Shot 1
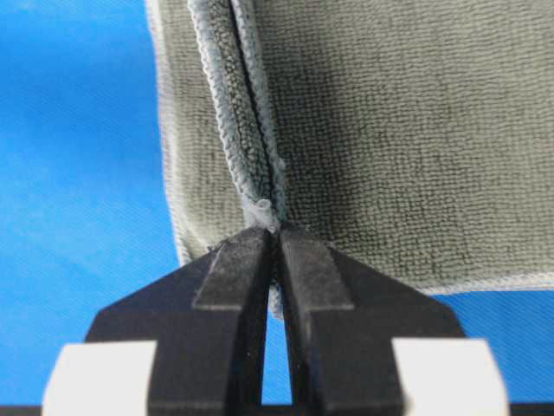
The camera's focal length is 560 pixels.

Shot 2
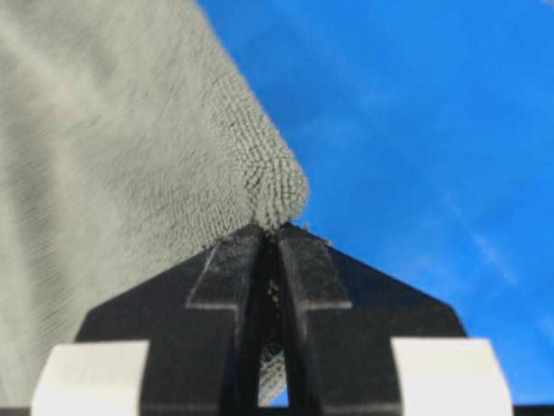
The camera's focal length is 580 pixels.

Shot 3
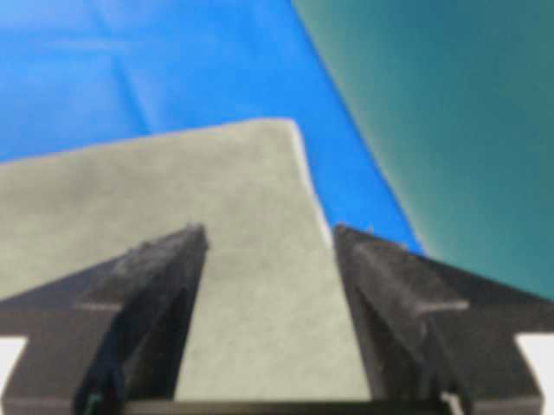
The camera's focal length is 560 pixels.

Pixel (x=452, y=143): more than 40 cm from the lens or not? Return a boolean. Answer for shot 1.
False

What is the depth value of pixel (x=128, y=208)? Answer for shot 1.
About 20.4 cm

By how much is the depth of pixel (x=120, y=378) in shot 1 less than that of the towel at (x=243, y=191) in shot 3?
31.4 cm

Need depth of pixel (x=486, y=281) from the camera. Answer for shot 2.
About 33.6 cm

